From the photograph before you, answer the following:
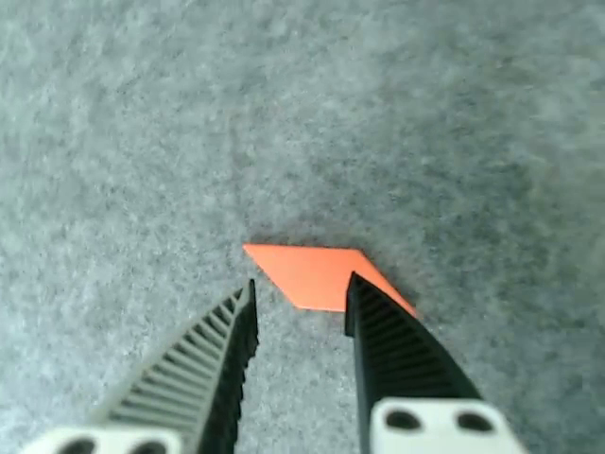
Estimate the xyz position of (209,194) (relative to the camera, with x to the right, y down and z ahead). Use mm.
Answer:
(-41, -15, 189)

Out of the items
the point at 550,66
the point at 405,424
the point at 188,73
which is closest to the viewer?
the point at 405,424

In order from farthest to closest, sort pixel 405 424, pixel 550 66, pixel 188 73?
pixel 188 73 > pixel 550 66 > pixel 405 424

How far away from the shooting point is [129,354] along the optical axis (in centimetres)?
19.9

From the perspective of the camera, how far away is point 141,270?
0.195 metres

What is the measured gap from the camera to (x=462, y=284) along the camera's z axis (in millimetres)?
176

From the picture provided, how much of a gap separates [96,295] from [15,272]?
0.043m

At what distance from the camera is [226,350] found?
0.096m

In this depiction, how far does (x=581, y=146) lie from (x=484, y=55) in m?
0.052

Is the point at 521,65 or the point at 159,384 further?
the point at 521,65

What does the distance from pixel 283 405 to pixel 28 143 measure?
168mm

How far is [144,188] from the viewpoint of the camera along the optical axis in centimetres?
19.3

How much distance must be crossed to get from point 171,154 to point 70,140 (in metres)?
0.049

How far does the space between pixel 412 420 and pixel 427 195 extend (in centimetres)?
11.6

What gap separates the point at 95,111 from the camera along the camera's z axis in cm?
19.5

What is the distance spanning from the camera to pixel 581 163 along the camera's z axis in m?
0.167

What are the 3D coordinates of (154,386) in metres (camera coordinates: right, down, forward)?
(-0.029, 0.032, 0.086)

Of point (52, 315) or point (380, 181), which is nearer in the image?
point (380, 181)

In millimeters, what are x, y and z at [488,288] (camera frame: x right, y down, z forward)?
(76, 25, 174)

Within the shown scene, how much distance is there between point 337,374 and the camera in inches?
7.24

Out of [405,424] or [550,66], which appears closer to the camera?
[405,424]

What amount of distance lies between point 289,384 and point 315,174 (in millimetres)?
92

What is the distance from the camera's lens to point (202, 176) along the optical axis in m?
0.189
